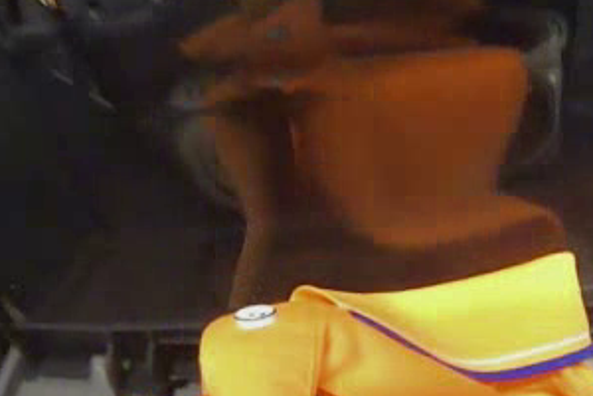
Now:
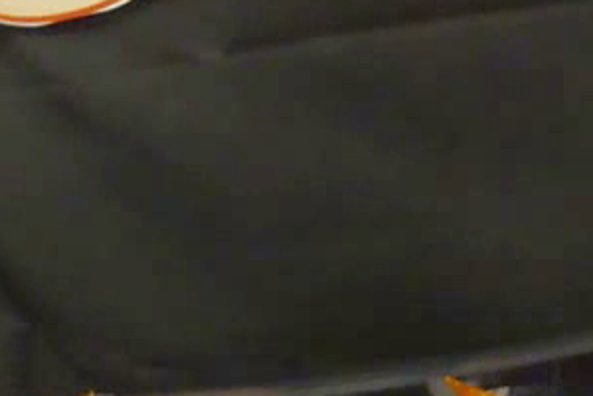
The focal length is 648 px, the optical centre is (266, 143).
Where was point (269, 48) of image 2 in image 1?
out of view
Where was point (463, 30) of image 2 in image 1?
out of view
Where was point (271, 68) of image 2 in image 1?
out of view
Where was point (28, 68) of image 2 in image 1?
out of view
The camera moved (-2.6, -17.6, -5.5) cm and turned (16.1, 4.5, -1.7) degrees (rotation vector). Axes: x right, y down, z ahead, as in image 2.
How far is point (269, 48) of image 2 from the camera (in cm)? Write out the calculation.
Same point in image 1: out of view, so can't triangulate
Depth: about 58.0 cm
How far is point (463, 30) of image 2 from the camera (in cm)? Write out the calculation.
Same point in image 1: out of view, so can't triangulate
Depth: about 55.3 cm
